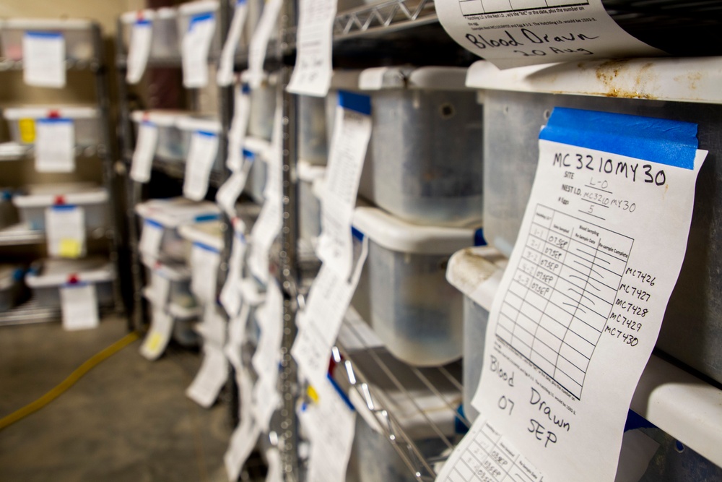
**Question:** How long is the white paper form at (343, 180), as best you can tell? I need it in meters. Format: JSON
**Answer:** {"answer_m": 0.228}

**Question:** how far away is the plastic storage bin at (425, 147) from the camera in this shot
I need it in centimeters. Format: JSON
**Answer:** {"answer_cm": 99.9}

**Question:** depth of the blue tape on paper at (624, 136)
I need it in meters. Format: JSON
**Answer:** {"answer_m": 0.687}

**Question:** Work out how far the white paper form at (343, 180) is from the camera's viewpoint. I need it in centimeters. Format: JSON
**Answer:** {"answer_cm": 111.4}

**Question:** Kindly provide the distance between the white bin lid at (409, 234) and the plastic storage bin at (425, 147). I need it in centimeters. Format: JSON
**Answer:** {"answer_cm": 10.4}

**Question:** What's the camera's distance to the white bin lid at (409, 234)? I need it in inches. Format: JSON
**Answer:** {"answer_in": 39.5}

